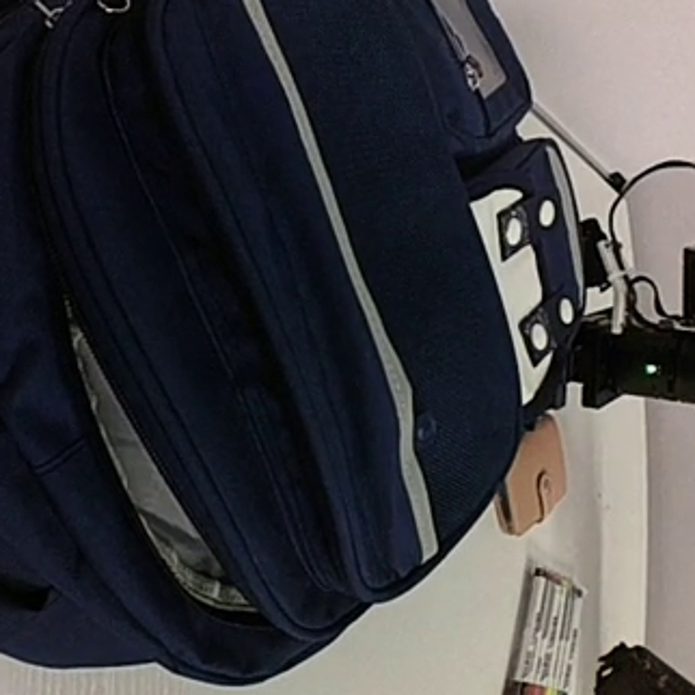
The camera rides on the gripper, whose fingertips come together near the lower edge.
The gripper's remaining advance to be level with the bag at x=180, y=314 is 12.0 centimetres.
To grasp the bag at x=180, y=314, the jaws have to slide left.
